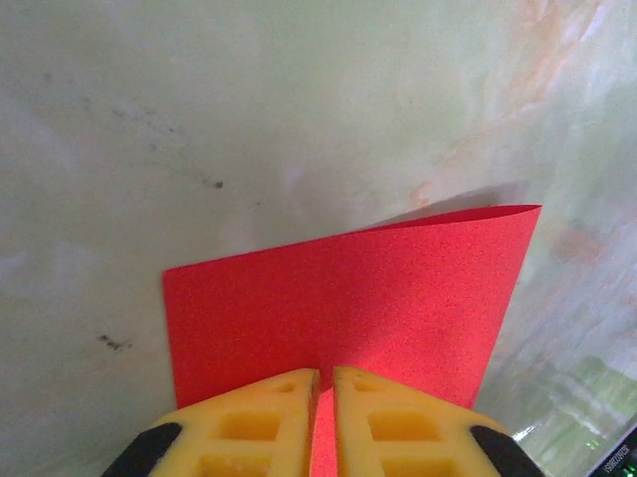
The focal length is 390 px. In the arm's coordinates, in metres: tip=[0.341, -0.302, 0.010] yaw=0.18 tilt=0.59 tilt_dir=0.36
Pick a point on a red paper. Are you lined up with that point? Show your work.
Red paper: pixel (403, 302)
Where the gripper would land: (322, 360)
Gap right in the picture ~ 0.021 m
Gap up in the picture ~ 0.013 m
Picture right, in the arm's axes = (cos(yaw), sin(yaw)) = (cos(0.18), sin(0.18)) = (0.984, 0.179)
Picture up, in the arm's axes = (-sin(yaw), cos(yaw)) = (-0.179, 0.984)
Move = gap right * picture right + gap up * picture up = 0.021 * (0.984, 0.179) + 0.013 * (-0.179, 0.984) = (0.018, 0.017) m
New position = tip + move = (0.341, -0.302) + (0.018, 0.017) = (0.359, -0.285) m
Distance to move = sqrt(0.018**2 + 0.017**2) = 0.025 m
Lined up (within 0.02 m)? 0.025 >= 0.02, so no
